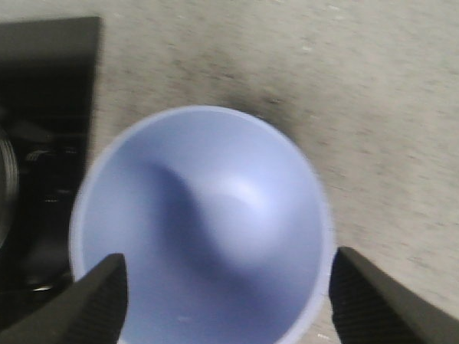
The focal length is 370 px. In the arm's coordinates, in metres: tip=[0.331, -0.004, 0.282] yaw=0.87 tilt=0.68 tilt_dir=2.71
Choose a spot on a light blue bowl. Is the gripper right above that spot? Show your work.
Light blue bowl: at (209, 201)
Going straight down, the gripper lands at: (277, 282)
Gap right in the picture: about -0.048 m
Gap up in the picture: about 0.060 m
Picture right, in the arm's axes = (cos(yaw), sin(yaw)) = (cos(0.87), sin(0.87)) = (0.645, 0.764)
Picture up, in the arm's axes = (-sin(yaw), cos(yaw)) = (-0.764, 0.645)
Move = gap right * picture right + gap up * picture up = -0.048 * (0.645, 0.764) + 0.060 * (-0.764, 0.645) = (-0.077, 0.002) m
Goal = tip + move = (0.331, -0.004) + (-0.077, 0.002) = (0.254, -0.002) m
Length of the move = sqrt((-0.077)^2 + 0.002^2) = 0.077 m
Lined up (within 0.02 m)? 0.077 >= 0.02, so no
